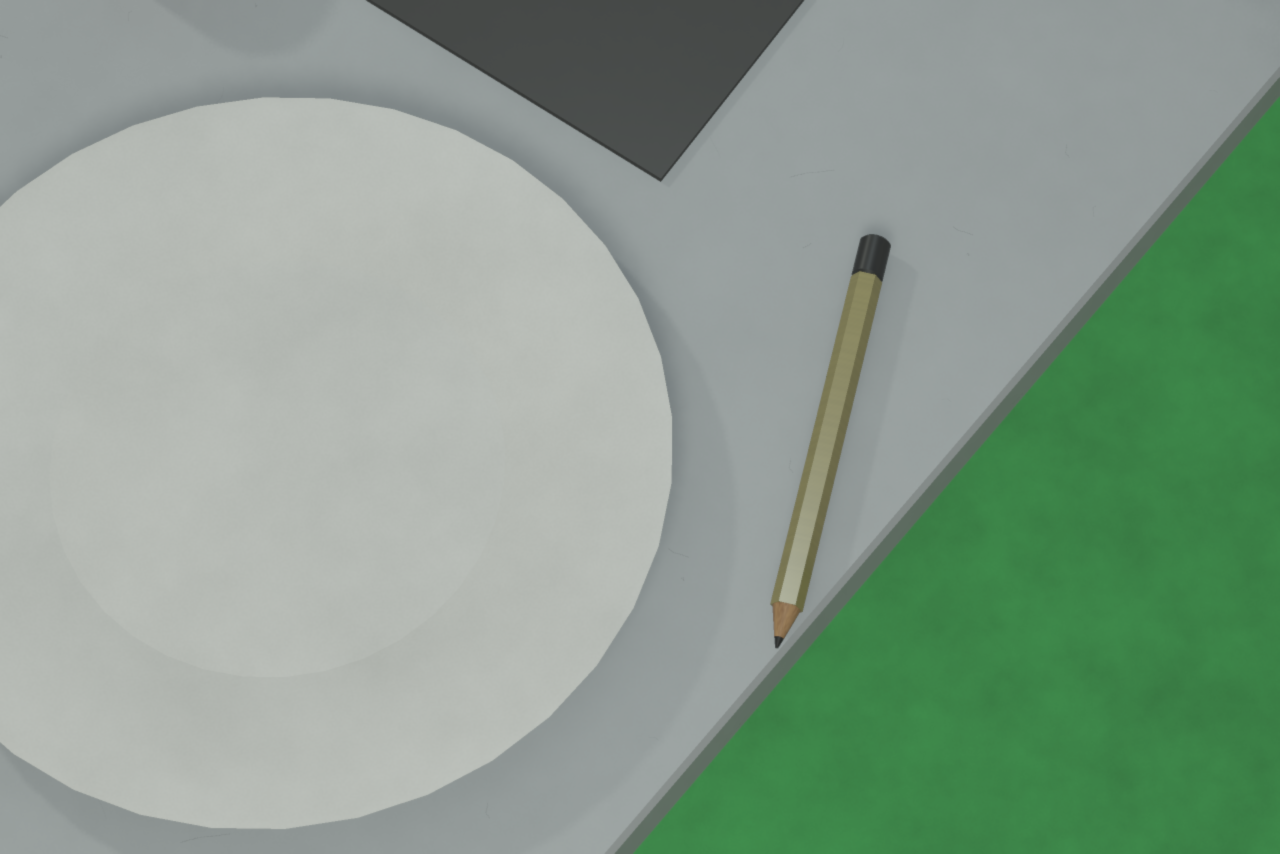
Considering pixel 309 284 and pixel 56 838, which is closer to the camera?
pixel 56 838

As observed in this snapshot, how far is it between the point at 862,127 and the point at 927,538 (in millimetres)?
944

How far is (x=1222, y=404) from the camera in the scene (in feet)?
6.75

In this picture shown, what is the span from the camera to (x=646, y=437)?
102.9cm

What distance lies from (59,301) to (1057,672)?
1.05 meters

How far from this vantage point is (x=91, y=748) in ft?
3.24

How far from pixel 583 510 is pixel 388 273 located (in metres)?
0.11

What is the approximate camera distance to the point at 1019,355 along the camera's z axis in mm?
1060

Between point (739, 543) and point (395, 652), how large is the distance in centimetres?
11.6

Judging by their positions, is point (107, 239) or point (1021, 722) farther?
point (1021, 722)

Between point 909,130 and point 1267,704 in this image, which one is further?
point 1267,704

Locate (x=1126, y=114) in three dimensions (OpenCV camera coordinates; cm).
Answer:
(16.6, -10.7, 109.8)

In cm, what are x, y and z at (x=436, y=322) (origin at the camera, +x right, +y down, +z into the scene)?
(-6.7, -3.4, 106.0)

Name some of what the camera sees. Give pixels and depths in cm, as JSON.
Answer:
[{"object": "plate", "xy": [309, 461], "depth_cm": 103.9}]

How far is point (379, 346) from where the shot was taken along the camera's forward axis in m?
1.06

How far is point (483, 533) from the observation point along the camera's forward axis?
40.51 inches

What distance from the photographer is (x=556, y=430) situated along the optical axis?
3.406ft

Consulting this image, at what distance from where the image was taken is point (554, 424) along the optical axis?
103.9cm
